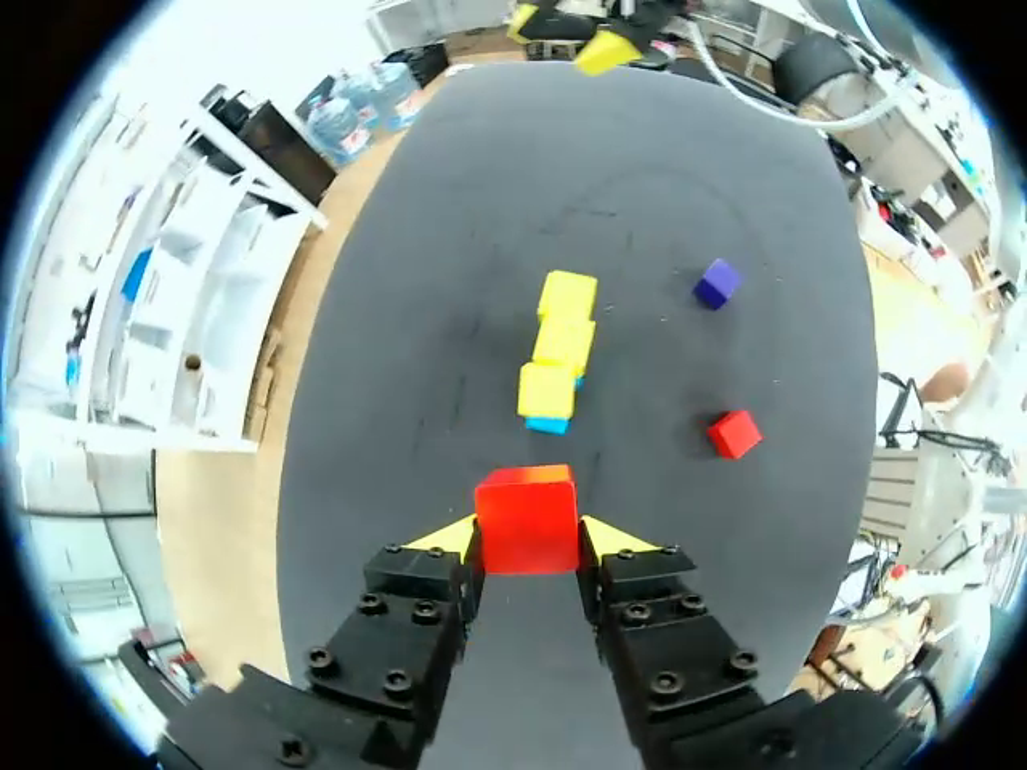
### Please check if the yellow cube at [548, 385]'s width goes beyond 0.05 m. Reply YES or NO.
NO

### Find which of the small purple cube at [722, 279] and the yellow cube at [548, 385] lies farther from the camera.
The farther one is the small purple cube.

### Need depth of the red cube at [525, 506] from the camera.
Roughly 0.099 m.

### Please estimate how far the yellow cube at [548, 385] lies from the small purple cube at [722, 279].
The distance is about 0.192 m.

